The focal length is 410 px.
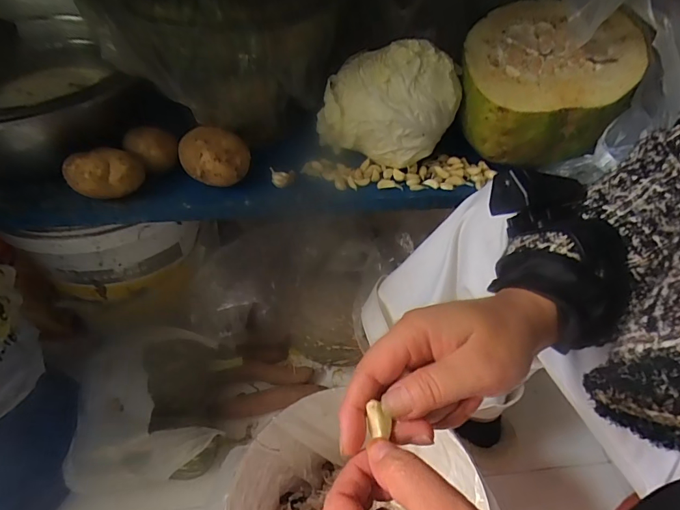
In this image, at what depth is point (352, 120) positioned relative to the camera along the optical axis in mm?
505

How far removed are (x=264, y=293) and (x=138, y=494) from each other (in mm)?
337

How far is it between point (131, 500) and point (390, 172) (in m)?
0.59

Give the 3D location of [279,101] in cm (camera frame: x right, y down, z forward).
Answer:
(-7.4, -18.8, 50.7)

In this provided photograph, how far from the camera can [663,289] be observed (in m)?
0.23

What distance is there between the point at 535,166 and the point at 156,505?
70.6cm

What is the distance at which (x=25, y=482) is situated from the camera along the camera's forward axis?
56.2 cm

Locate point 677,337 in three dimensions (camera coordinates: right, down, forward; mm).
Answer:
(171, 42, 209)

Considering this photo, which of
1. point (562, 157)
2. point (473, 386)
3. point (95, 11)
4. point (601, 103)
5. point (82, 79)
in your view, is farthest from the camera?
point (82, 79)

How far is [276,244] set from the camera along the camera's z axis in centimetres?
67.9

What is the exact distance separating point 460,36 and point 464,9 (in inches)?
1.56

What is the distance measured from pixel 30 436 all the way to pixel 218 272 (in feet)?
1.11

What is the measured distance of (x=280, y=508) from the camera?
512 mm

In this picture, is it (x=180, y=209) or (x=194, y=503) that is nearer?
(x=180, y=209)

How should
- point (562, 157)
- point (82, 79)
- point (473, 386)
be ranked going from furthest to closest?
point (82, 79) > point (562, 157) > point (473, 386)

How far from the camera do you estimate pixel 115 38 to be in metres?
0.42

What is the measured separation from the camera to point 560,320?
0.798 ft

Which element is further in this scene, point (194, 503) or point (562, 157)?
point (194, 503)

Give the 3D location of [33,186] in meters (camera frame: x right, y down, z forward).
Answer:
(-0.360, -0.081, 0.487)

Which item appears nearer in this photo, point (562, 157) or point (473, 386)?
point (473, 386)

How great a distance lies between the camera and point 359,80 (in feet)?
1.64

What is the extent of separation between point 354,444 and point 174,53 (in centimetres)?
41.6

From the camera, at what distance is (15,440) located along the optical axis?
1.851 ft
